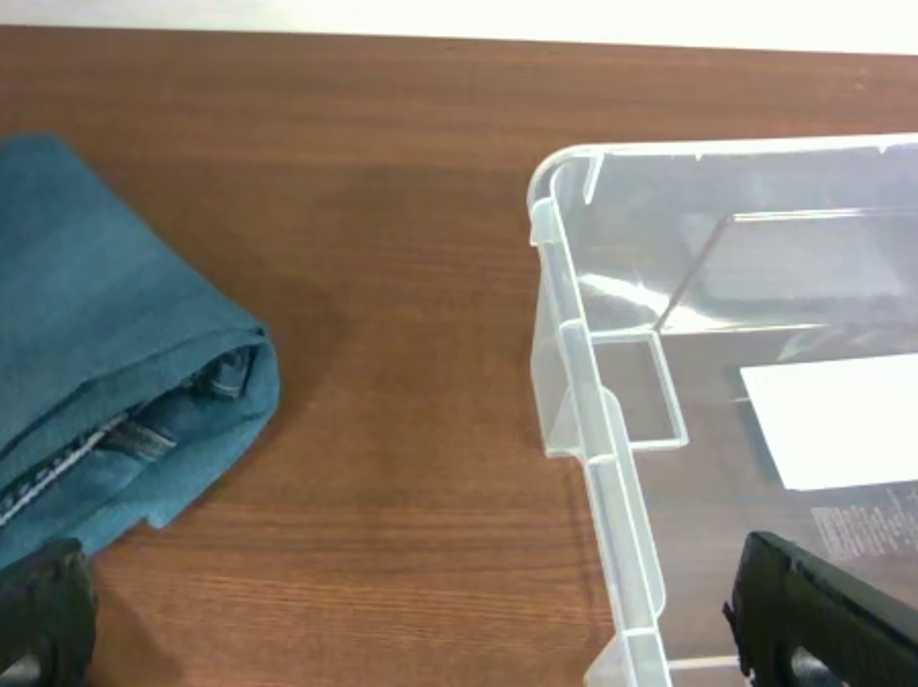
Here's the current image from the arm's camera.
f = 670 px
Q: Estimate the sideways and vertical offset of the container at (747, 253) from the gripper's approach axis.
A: right by 16.6cm, down by 3.6cm
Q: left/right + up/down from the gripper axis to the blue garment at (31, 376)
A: left by 17.9cm, down by 7.8cm
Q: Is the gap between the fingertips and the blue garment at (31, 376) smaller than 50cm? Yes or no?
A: yes
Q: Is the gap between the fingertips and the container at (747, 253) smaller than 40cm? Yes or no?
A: yes
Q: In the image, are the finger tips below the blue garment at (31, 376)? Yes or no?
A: yes
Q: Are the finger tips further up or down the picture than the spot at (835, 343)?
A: down
